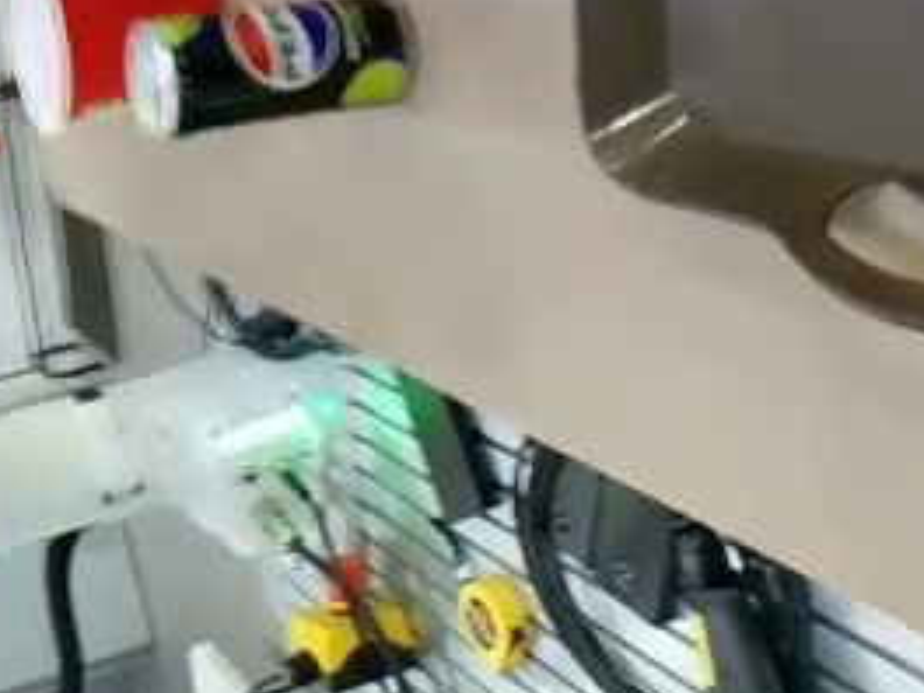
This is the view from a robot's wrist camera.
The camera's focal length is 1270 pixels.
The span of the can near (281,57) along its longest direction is 0.122 m.
